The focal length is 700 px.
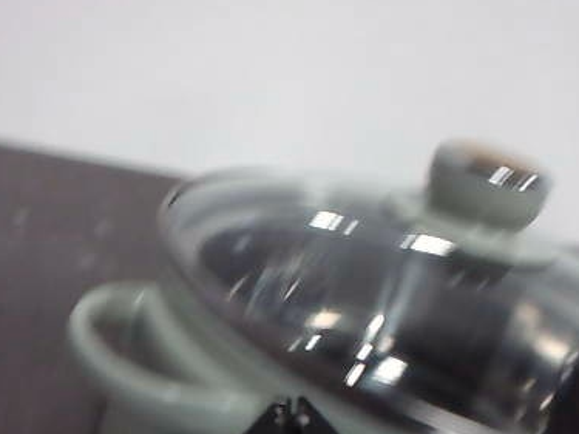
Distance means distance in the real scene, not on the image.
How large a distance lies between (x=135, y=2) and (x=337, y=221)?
44.0 cm

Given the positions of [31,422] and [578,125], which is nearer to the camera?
[31,422]

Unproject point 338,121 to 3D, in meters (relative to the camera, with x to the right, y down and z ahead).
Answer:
(0.055, -0.107, 0.797)

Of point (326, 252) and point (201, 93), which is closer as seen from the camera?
point (326, 252)

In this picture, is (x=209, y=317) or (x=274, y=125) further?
(x=274, y=125)

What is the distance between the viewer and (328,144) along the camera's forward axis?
2.639ft

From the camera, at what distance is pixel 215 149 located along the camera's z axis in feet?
2.55

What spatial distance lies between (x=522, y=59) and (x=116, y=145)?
0.46 metres

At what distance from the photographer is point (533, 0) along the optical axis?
0.79 metres

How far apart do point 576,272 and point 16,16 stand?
558mm

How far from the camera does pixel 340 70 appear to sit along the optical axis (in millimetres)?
774

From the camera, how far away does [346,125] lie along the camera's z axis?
0.80 m

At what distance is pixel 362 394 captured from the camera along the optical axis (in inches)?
7.56

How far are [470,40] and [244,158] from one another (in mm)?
279

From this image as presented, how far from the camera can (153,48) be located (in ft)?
2.37

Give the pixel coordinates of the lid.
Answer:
(465, 325)

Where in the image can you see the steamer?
(247,417)

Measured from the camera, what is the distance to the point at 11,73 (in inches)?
27.42

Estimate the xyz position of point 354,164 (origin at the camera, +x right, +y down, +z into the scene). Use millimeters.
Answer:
(75, -61, 822)
